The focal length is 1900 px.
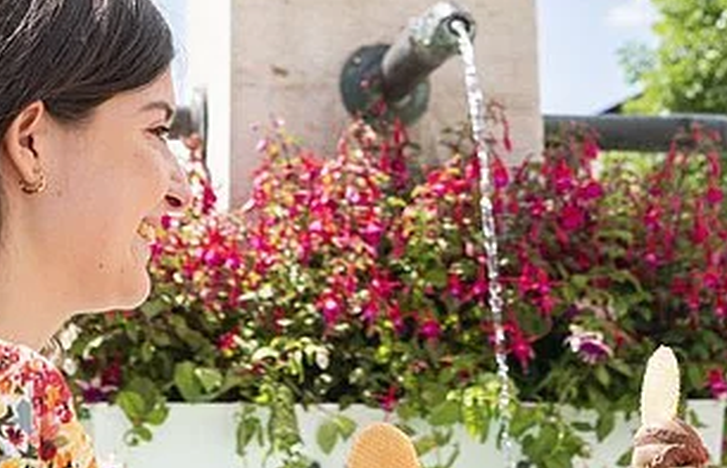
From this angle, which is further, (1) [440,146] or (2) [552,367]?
(1) [440,146]

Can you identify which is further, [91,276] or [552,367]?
[552,367]

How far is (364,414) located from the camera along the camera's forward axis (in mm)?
3963

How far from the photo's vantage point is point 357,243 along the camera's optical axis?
4.09 metres

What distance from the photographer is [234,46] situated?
4.84 m

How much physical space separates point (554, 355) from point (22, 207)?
2.56 meters

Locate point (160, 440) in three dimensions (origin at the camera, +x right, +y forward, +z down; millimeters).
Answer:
(-413, 3885, 420)

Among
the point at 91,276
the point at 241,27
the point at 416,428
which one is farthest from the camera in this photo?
the point at 241,27

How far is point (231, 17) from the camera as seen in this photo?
15.9 feet

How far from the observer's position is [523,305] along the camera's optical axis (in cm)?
402

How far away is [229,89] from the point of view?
191 inches

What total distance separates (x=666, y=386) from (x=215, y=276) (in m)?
2.14

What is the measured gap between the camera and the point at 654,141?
5355mm

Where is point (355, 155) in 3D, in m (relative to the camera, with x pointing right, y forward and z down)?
(-0.02, 4.41, -0.18)

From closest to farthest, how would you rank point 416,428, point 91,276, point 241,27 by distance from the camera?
point 91,276, point 416,428, point 241,27

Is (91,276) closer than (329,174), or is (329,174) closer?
(91,276)

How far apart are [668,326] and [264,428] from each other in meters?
0.93

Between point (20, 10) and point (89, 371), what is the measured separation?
93.0 inches

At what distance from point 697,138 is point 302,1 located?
1127mm

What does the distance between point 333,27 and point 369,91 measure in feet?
0.73

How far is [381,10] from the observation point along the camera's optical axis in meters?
4.94

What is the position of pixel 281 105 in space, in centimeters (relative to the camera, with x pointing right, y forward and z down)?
(-21, 483, -33)

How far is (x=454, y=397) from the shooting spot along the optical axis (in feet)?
12.7
